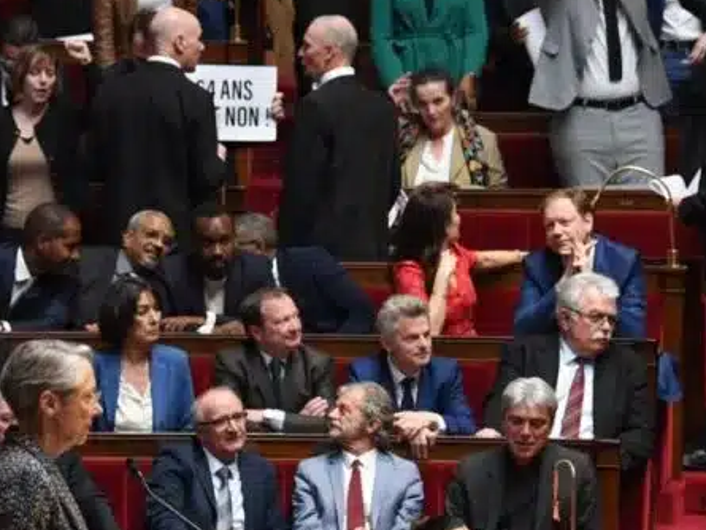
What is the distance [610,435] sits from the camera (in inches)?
687

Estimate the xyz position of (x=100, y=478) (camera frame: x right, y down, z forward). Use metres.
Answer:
(-0.61, 0.52, 16.64)

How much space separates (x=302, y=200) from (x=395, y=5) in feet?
7.01

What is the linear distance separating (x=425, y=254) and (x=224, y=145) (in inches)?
94.6

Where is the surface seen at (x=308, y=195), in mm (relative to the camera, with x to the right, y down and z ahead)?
(-125, -194, 19236)

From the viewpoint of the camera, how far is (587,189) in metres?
19.5

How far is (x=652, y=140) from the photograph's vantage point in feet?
68.0

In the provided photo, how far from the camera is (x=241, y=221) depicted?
18.3 m

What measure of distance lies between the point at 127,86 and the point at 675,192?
181cm

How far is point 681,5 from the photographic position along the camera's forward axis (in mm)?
21546

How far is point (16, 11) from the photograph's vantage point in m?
23.3

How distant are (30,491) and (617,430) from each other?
25.3ft

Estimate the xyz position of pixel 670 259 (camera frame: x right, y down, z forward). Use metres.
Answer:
(0.90, -0.02, 19.40)

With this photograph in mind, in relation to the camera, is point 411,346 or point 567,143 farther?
point 567,143

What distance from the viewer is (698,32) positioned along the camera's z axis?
71.6 feet

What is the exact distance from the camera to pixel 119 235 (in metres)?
19.1

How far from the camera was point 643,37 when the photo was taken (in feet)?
67.9

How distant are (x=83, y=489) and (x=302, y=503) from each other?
0.63 m

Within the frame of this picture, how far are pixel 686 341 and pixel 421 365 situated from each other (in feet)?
8.23

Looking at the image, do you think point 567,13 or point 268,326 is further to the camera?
point 567,13
